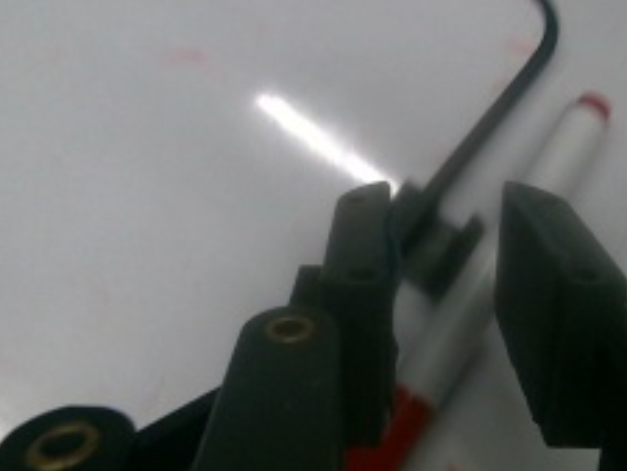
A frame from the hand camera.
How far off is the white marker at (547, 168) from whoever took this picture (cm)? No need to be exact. Looks like 13cm.
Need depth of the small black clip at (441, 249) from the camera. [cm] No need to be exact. Somewhere near 12cm.
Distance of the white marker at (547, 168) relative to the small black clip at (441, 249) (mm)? It's about 32mm.
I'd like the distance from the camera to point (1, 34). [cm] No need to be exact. Approximately 15cm.
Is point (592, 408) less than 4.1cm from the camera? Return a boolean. False
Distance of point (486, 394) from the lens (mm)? The camera is 111mm from point (486, 394).
